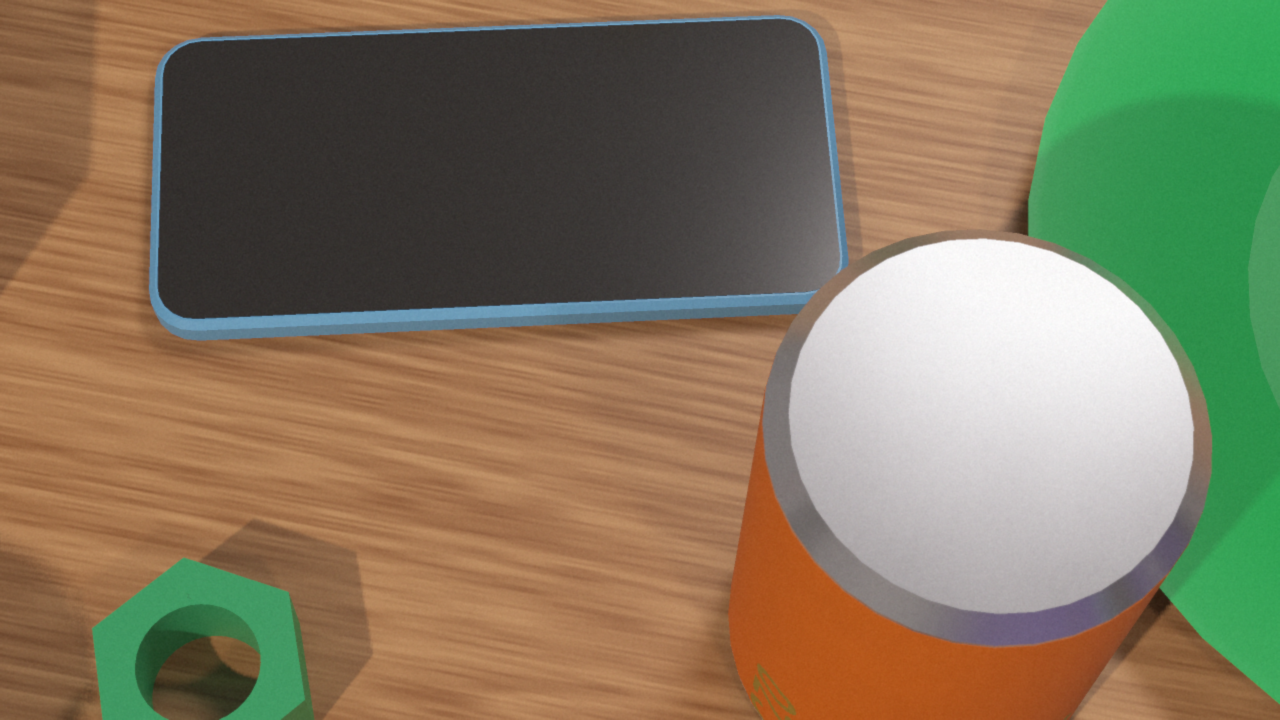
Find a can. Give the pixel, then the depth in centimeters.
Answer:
[962, 485], 38.3 centimeters

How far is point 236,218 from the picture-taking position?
1.688 ft

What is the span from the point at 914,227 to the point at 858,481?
0.503ft

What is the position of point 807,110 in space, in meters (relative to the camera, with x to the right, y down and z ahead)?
(0.037, -0.055, 0.529)

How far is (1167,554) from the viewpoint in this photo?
38.2 centimetres

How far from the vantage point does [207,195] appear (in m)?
0.517

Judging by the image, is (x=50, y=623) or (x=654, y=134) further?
(x=654, y=134)

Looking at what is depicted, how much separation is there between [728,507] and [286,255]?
0.358 feet

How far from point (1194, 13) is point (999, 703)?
0.195 meters

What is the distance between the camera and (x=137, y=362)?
50.9 centimetres

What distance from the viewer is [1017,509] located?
38.2 cm

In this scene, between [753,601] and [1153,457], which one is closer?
[1153,457]

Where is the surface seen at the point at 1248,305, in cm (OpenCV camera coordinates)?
(13.2, -1.2, 51.6)

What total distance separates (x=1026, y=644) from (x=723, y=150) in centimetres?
17.8

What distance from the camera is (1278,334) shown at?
0.513m

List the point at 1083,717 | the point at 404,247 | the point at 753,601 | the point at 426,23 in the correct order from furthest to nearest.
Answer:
the point at 426,23, the point at 404,247, the point at 1083,717, the point at 753,601

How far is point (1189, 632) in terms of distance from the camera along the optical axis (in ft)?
1.606

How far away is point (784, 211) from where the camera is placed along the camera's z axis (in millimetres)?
518
